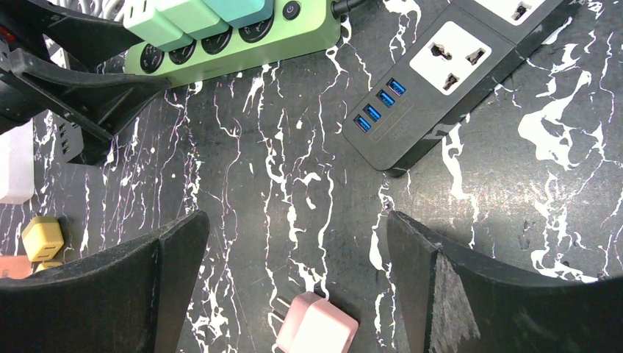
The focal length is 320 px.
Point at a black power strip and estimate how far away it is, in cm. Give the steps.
Position in the image: (483, 36)
Endpoints: (424, 30), (486, 96)
Size in pixels = sqrt((486 - 424)**2 + (96 - 30)**2) = 91 px
Physical size ~ 5.6 cm
Distance from the camera = focal length * physical size / size in pixels = 320 * 5.6 / 91 = 19.7 cm
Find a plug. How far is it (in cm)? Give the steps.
Position in the image: (319, 329)
Endpoints: (281, 322), (357, 322)
Size in pixels = 357 - 281 = 76 px
Physical size ~ 5.3 cm
Distance from the camera = focal length * physical size / size in pixels = 320 * 5.3 / 76 = 22.3 cm
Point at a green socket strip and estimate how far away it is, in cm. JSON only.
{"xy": [282, 38], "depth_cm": 25.7}
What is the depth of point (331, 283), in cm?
24.0
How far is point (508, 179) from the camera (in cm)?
19.7
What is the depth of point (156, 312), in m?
0.10
